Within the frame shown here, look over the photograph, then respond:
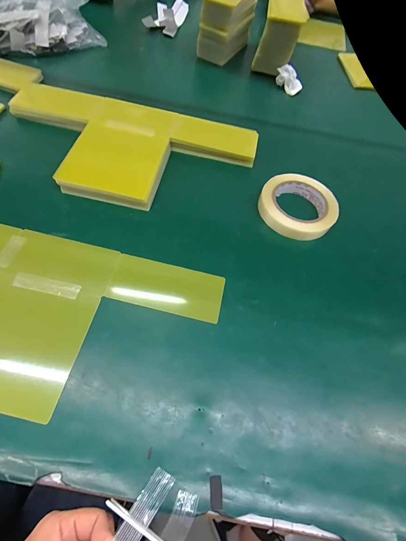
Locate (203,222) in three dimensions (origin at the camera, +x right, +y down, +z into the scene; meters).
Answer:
(-0.001, -0.071, 0.404)

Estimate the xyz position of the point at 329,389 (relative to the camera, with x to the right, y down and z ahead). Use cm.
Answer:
(13.9, 13.2, 29.2)

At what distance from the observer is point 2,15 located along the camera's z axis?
1.753ft

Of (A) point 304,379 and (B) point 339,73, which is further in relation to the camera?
(B) point 339,73

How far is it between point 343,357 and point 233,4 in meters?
0.68

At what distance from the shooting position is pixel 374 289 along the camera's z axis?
1.232ft

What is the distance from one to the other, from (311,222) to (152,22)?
64.4 centimetres

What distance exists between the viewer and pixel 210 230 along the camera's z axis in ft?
1.30

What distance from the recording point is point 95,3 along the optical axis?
2.352 feet

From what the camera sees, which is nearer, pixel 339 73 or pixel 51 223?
pixel 51 223

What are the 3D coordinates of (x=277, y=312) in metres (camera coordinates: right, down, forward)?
(0.094, 0.054, 0.339)

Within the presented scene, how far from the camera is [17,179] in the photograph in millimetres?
402

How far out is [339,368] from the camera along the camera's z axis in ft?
1.01

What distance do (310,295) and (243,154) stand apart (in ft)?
0.86

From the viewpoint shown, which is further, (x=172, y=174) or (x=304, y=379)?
(x=172, y=174)

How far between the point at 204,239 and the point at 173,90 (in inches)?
15.91

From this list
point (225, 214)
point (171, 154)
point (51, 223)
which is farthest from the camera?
point (171, 154)

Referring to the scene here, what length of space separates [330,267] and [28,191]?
0.45 meters

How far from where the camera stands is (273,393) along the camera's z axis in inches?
11.33

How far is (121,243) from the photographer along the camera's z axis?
356mm

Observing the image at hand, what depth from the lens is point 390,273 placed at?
1.290ft

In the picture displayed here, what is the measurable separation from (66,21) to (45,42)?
74 mm

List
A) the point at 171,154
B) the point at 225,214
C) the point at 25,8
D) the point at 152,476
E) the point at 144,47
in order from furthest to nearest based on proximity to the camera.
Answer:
the point at 144,47, the point at 25,8, the point at 171,154, the point at 225,214, the point at 152,476
